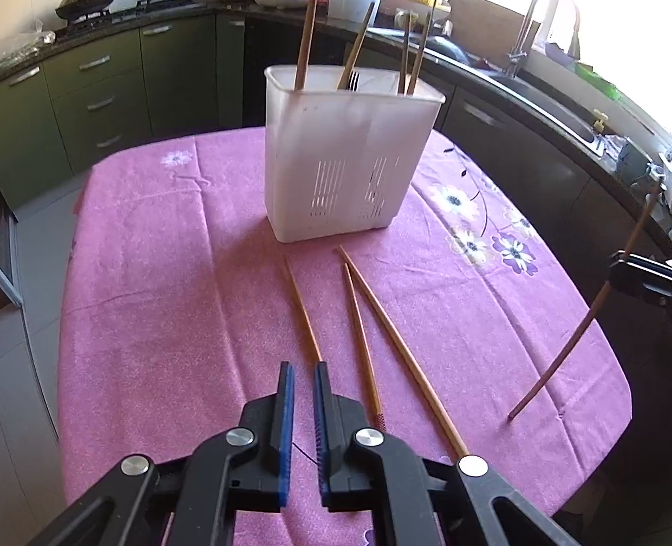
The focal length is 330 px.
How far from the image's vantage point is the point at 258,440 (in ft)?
0.251

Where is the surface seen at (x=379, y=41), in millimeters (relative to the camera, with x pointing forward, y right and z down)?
(792, 144, -667)

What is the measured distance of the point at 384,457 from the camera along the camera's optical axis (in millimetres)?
70

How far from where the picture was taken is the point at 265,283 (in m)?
0.288

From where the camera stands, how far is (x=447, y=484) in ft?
0.222

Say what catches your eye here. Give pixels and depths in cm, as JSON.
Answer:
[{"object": "pink flowered cloth", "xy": [174, 284], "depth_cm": 26.9}, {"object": "white slotted utensil holder", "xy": [343, 154], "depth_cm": 25.6}]

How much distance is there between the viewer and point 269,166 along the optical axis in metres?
0.273

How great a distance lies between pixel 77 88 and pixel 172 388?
155.8cm

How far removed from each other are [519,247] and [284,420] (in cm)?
41.5

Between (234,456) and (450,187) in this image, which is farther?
(450,187)

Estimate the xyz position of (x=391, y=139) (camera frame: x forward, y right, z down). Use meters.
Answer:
(0.261, 0.048, -0.111)

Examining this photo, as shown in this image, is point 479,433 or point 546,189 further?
point 546,189

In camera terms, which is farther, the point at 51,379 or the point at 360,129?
the point at 51,379

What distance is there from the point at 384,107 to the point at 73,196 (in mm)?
1720

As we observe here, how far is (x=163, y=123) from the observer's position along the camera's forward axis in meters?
1.471

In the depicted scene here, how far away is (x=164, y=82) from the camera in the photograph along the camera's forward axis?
1300 mm

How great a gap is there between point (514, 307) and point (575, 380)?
113 millimetres

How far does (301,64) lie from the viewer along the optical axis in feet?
0.604
